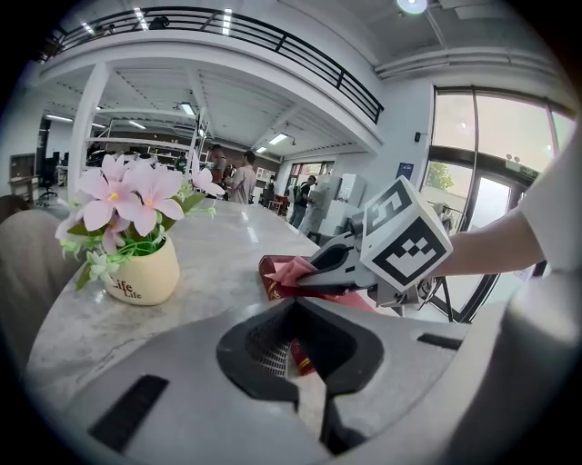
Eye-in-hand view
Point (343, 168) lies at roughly 3.42 metres from the camera.
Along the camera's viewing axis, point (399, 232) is 0.09 metres out.
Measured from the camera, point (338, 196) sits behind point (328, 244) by 2.83 metres.
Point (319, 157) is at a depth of 4.26 metres.
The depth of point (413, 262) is 0.09 metres.
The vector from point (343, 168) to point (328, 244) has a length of 3.87 metres.
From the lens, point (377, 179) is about 2.58 metres away.
